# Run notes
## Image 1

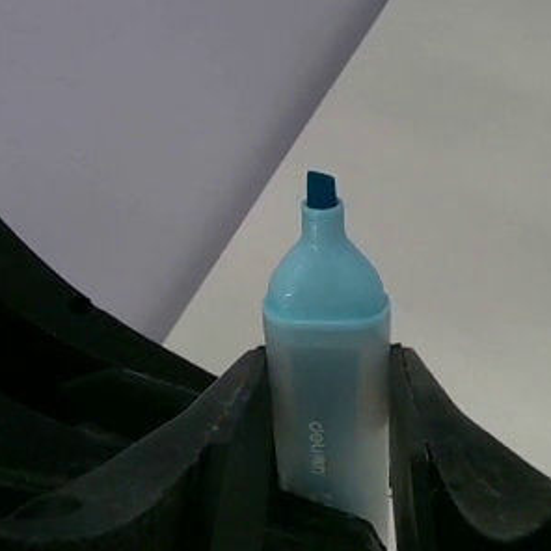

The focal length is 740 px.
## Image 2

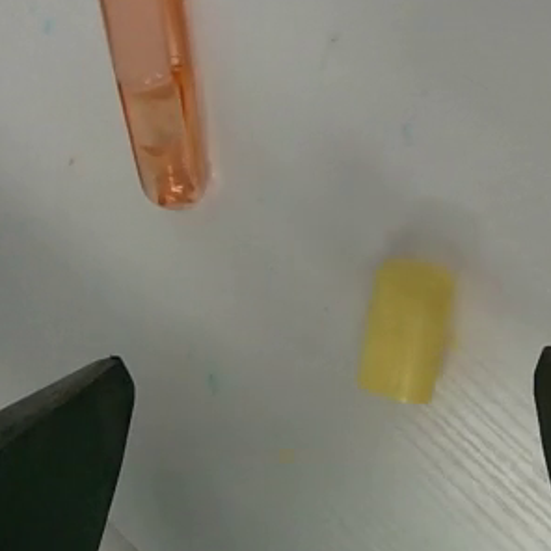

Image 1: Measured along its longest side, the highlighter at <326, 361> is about 0.065 m.
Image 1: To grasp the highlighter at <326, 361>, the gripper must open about 0.023 m.
